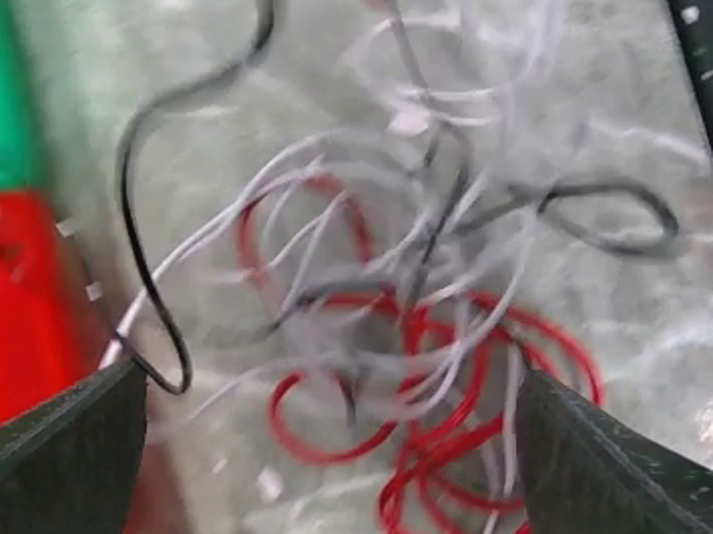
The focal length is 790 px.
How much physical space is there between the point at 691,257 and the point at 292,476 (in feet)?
0.39

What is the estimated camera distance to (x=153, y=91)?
23.3 cm

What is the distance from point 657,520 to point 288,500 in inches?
5.79

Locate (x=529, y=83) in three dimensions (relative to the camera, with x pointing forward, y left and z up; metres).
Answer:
(0.211, -0.046, 0.049)

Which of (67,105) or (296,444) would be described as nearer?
(296,444)

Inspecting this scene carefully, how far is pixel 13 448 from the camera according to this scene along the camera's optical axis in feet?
0.33

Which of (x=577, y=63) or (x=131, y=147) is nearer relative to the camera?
(x=577, y=63)

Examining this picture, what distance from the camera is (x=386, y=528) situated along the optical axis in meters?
0.21

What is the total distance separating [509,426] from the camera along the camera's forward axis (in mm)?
203

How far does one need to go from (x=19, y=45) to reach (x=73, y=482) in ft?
0.58

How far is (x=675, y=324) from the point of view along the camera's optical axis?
197 mm

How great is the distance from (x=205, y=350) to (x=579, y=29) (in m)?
0.13

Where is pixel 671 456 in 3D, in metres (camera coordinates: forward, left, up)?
(0.099, -0.040, -0.024)

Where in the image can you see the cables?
[404, 352]

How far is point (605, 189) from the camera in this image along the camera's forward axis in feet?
0.67

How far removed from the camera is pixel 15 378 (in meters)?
0.19

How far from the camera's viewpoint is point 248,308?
0.723ft
